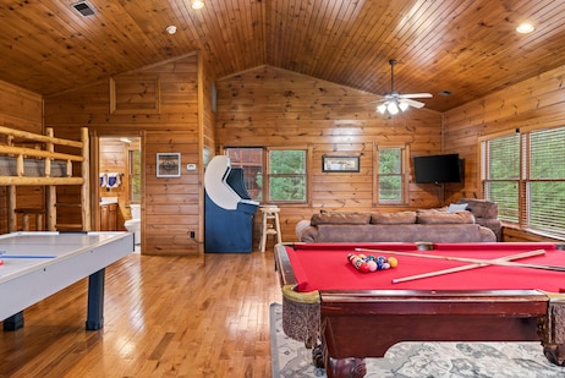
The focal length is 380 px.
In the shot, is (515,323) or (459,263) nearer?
(515,323)

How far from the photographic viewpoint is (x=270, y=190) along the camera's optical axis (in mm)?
7603

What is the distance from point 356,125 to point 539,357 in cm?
565

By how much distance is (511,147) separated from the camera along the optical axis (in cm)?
578

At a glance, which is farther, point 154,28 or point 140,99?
point 140,99

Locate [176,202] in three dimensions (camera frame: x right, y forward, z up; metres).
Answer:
(-1.74, 6.13, -0.22)

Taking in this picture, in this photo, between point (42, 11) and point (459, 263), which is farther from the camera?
point (42, 11)

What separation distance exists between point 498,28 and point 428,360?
359 cm

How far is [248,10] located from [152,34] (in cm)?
135

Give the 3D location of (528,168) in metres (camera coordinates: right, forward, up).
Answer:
(3.40, 5.45, 0.29)

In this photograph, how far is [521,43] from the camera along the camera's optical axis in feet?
14.6

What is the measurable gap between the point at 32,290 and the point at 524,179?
19.6ft

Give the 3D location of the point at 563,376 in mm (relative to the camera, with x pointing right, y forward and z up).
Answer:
(1630, 2287, -1091)

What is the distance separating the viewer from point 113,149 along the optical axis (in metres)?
8.40

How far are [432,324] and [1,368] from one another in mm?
2542

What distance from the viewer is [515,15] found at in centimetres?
391

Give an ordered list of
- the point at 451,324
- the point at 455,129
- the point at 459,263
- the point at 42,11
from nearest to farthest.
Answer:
the point at 451,324, the point at 459,263, the point at 42,11, the point at 455,129

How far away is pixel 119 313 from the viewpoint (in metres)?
3.32

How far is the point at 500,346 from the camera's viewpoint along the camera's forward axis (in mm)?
2679

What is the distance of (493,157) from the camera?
20.5ft

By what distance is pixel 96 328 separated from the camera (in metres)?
2.91

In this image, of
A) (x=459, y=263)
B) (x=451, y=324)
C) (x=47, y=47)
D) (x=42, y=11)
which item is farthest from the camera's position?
(x=47, y=47)

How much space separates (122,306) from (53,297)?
2.86ft
